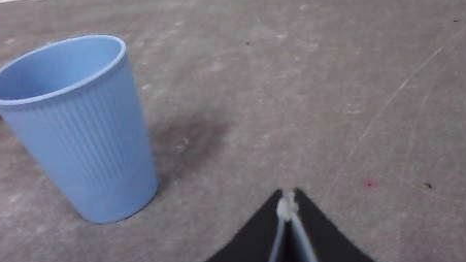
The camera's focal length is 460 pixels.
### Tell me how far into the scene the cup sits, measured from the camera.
27.1 cm

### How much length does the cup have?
12.3 cm

